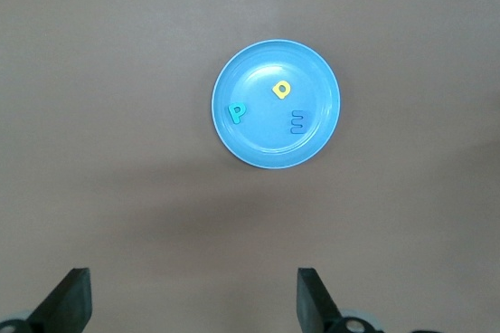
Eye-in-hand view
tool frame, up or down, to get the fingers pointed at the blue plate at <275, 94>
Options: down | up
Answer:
up
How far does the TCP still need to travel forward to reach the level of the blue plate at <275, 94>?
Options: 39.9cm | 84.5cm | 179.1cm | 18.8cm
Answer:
39.9cm
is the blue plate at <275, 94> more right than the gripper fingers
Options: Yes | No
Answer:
Yes
